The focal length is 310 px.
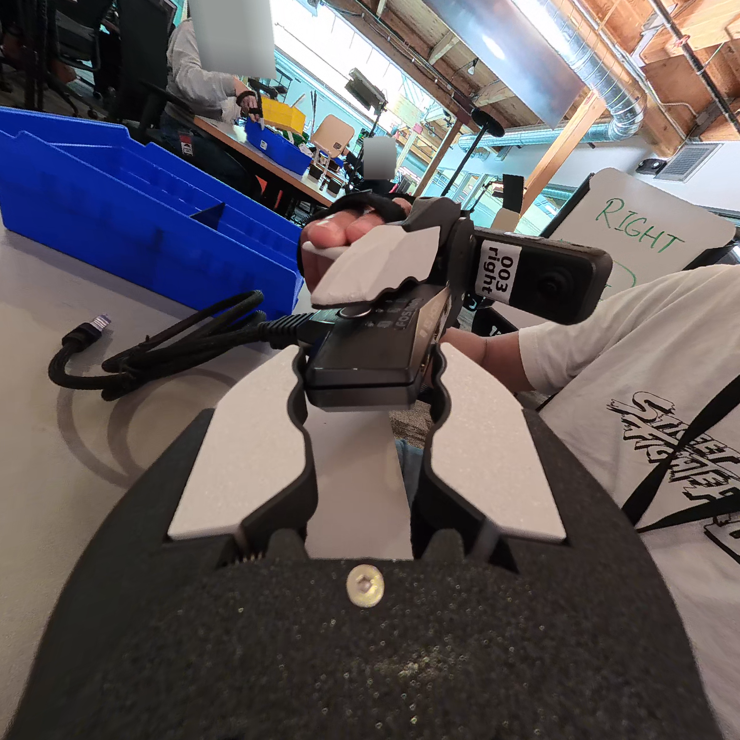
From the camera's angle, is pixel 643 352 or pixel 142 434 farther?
pixel 643 352

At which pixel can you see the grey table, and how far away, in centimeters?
[120,460], 20.6 centimeters

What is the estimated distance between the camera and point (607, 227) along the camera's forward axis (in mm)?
555

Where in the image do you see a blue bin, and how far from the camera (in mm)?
[132,224], 305 mm

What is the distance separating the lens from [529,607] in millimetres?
47

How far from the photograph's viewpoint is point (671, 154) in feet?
12.11

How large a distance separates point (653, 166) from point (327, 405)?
5.67 m

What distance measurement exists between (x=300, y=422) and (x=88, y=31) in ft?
13.74

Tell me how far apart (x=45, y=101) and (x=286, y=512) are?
420.2cm

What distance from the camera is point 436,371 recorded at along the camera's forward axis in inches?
4.40

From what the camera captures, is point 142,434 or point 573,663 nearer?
point 573,663

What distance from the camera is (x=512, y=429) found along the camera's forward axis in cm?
8.3

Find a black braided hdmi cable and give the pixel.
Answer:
[168,344]

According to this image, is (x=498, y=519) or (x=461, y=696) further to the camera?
(x=498, y=519)

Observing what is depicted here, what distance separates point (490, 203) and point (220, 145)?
448.2cm

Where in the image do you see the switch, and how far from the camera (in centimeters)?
[362, 370], 10.2 centimeters

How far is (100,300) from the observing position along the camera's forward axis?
0.30 meters

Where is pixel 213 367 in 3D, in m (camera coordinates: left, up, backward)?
(0.158, 0.002, -0.314)

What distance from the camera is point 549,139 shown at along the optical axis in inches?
177.63

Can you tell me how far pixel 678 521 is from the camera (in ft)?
0.89

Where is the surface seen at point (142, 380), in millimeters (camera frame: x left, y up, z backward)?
(154, -7, -211)
